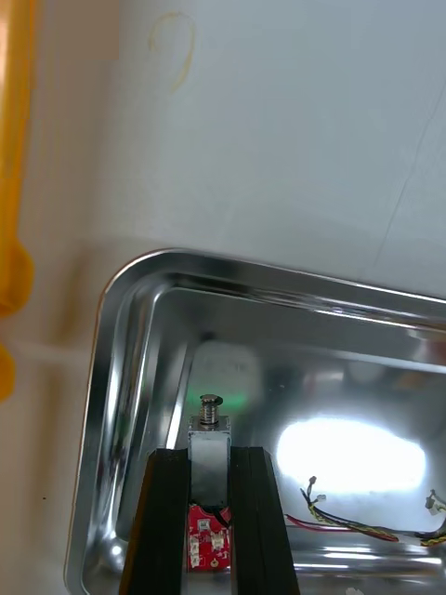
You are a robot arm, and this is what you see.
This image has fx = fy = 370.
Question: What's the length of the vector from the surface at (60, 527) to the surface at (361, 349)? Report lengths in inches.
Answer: 9.7

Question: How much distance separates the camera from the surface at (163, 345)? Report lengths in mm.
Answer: 221

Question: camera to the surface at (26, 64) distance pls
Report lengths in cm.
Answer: 17.1

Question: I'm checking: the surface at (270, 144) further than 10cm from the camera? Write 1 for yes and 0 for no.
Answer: 1

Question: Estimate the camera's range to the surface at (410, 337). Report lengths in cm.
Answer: 24.0

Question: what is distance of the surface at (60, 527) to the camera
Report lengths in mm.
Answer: 259

